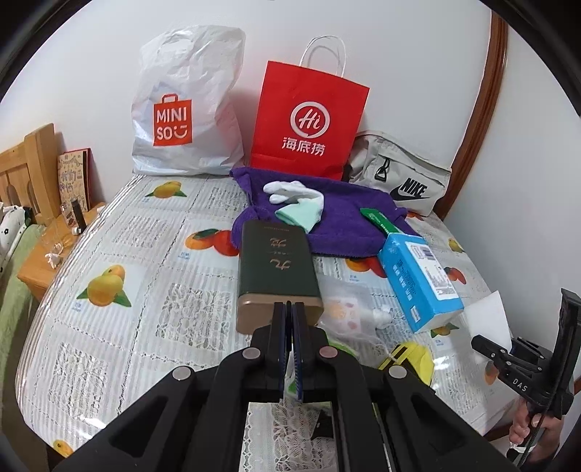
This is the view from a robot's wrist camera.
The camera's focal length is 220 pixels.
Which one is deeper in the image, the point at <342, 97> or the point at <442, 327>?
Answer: The point at <342, 97>
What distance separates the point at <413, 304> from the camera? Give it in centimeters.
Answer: 27.1 cm
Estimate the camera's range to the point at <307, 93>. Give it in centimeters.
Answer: 37.6 cm
